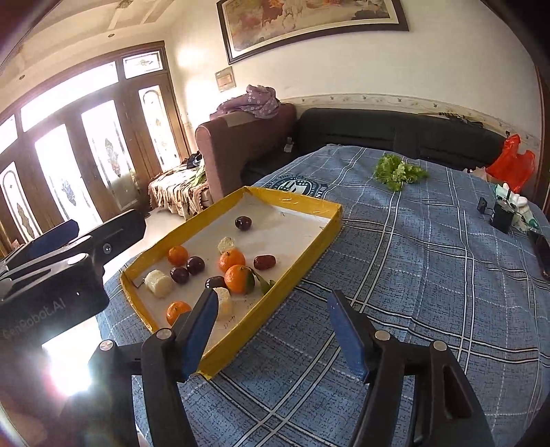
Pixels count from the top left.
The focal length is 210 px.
Question: Compare the depth of the surface at <413, 274> and the surface at <283, 347>; which is closer to the camera? Answer in a sentence.
Answer: The surface at <283, 347> is closer.

Question: How far from the camera would you say the blue plaid cloth located at <412, 275> is? A rough figure will do. Answer in a sentence.
Answer: It's roughly 23 cm from the lens.

Question: In this picture, how far from the camera is the surface at <386, 316>? A rough figure will do. Answer in a sentence.
Answer: The camera is 20 cm from the surface at <386, 316>.

Question: distance camera the surface at <227, 324>
A rough figure will do. Tell me briefly.
Answer: Somewhere near 23 cm.

Question: Which of the surface at <129, 137> and the surface at <306, 278> is at the greater distance from the camera? Answer in a sentence.
Answer: I think the surface at <129, 137>.

Question: Judging from the image, how far is the surface at <283, 347> from the blue plaid cloth located at <412, 275>? A rough figure will do. Answer in a sentence.
Answer: They're about 19 cm apart.

Question: Check whether the distance from the camera to the surface at <349, 315> is below 6 cm.
Answer: nope

Question: What is the direct line distance between the surface at <306, 278> and the surface at <227, 324>? A rough figure will do. Answer in a sentence.
Answer: The distance is about 12 cm.

